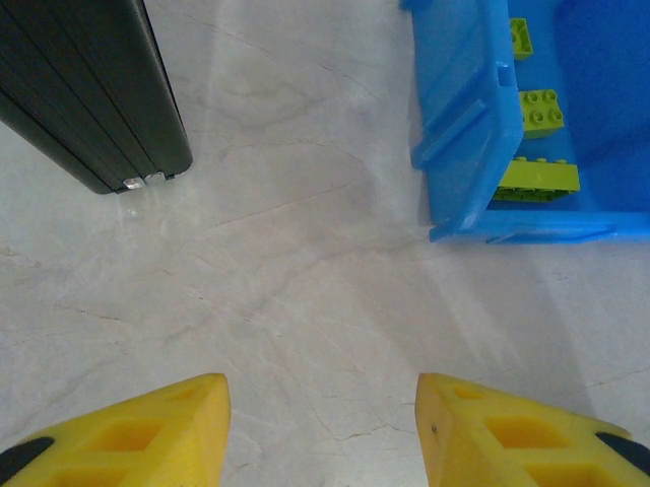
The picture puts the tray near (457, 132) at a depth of 230mm.
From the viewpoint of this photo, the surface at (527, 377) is 283mm away.
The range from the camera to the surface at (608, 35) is 287mm.
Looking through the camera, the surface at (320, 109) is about 294mm away.
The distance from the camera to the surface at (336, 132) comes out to 293mm.
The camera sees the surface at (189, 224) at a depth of 264mm.
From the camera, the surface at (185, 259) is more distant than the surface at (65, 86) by 119mm.
